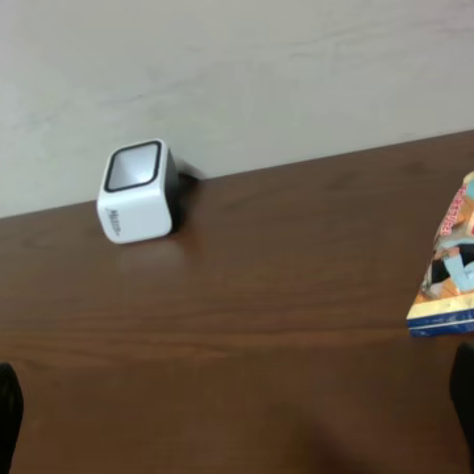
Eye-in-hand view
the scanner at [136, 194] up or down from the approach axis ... down
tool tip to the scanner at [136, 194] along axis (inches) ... 15.5
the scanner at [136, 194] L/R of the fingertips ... left
